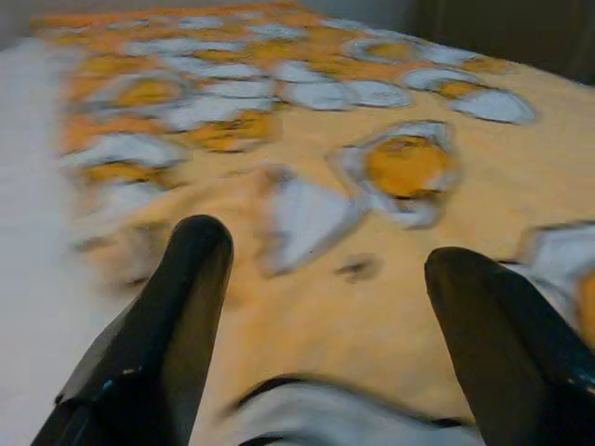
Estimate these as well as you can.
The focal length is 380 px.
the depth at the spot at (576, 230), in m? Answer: about 0.36 m
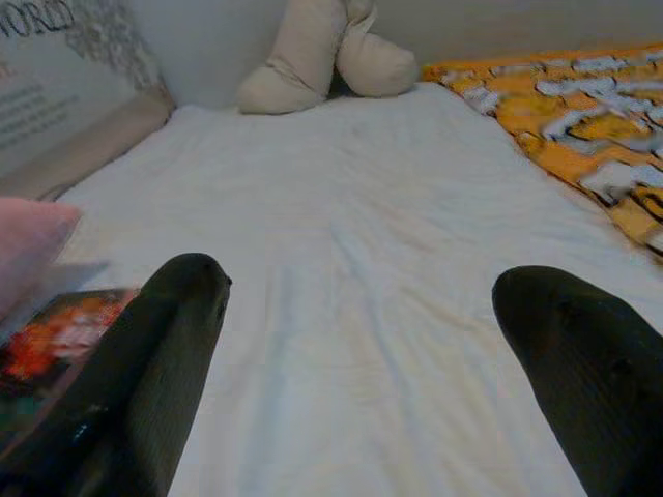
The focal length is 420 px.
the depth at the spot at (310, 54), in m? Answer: about 1.05 m
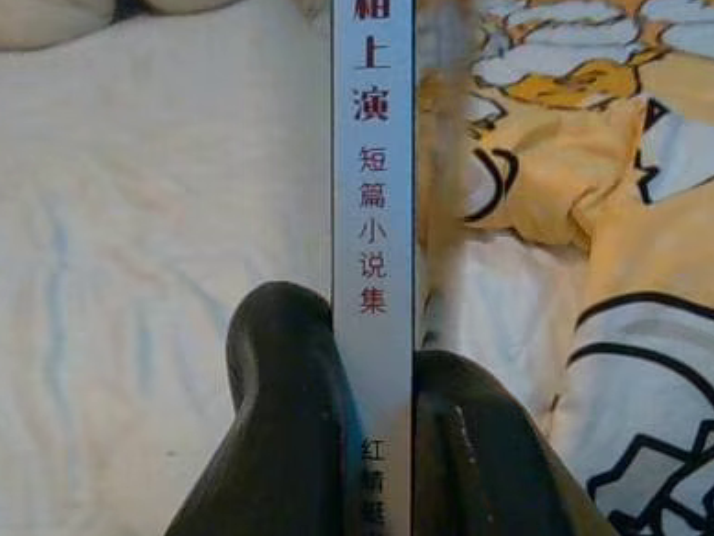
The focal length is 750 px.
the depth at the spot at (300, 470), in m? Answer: about 0.07 m
